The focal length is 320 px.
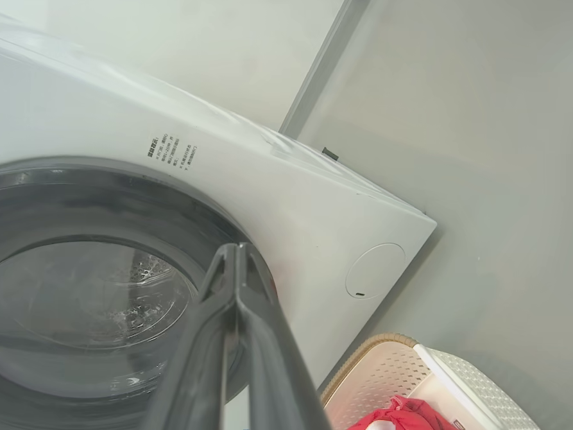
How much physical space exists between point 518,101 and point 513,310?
1.063 feet

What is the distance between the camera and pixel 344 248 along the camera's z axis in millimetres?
492

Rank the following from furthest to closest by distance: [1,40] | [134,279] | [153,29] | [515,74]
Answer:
[153,29], [515,74], [134,279], [1,40]

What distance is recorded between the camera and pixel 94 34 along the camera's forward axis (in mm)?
756

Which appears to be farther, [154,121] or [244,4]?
[244,4]

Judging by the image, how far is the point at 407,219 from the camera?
0.52 meters

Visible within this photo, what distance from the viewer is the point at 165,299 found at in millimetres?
457

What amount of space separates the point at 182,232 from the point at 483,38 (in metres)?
0.65

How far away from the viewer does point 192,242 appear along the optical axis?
0.36 metres

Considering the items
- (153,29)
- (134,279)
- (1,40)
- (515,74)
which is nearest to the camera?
(1,40)

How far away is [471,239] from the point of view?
52.4cm

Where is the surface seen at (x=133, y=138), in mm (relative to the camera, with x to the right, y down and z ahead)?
(-163, -81, 326)

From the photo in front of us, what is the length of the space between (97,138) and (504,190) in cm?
55.8

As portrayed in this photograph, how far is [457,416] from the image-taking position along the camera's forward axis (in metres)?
0.43

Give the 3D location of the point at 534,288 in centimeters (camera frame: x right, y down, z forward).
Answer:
(32.1, 9.6, 43.0)

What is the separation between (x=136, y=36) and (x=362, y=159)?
647mm

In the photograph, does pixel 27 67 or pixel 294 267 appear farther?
pixel 294 267

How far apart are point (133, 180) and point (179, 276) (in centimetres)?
16.7

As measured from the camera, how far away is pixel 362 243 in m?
0.50

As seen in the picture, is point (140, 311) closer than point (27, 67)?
No

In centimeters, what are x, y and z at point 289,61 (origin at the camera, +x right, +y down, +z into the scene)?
(0.4, -44.1, 95.7)

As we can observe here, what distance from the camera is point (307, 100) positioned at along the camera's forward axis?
108.1 cm

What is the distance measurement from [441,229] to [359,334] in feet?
0.82
